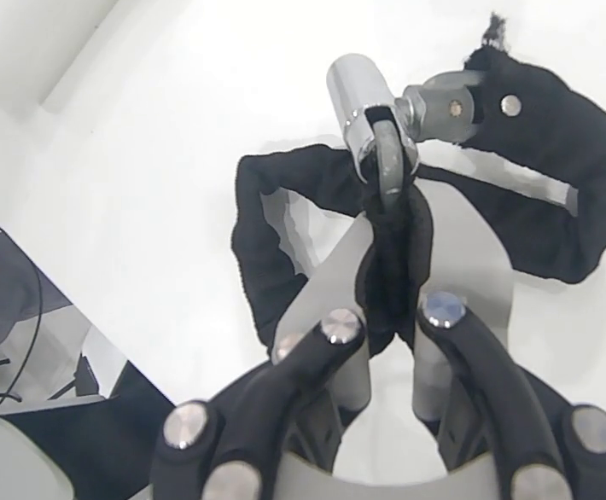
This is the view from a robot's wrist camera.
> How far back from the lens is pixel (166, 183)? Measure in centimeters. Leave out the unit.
25.8
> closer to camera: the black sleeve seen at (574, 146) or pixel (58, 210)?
black sleeve seen at (574, 146)
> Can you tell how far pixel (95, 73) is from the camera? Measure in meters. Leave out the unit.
0.260
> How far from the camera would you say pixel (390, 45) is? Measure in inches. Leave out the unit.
7.1
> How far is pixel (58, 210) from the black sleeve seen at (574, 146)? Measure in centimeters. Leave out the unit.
31.0
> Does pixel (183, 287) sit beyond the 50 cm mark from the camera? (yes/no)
no
